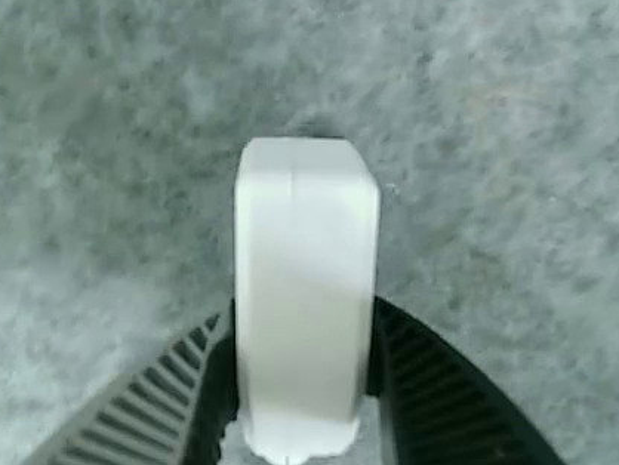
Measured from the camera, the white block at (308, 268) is 104 millimetres away.
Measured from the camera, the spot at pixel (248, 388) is 114 millimetres away.
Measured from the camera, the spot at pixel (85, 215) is 135 millimetres away.
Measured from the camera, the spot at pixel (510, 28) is 118 millimetres away.
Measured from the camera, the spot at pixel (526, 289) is 140 millimetres away.
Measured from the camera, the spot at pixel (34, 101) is 126 millimetres away.
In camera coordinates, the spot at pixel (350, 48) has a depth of 120 millimetres.
